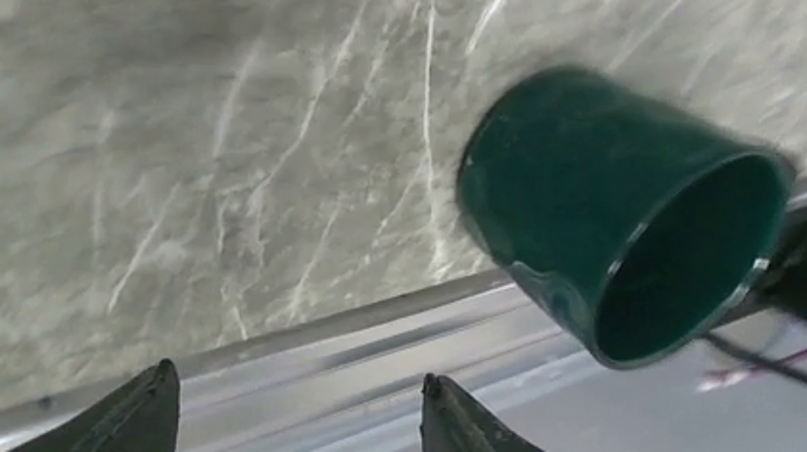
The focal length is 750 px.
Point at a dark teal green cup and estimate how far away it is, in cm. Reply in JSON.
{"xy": [631, 215], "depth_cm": 23.1}
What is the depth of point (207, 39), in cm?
21.9
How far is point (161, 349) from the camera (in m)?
0.278
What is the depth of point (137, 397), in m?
0.125
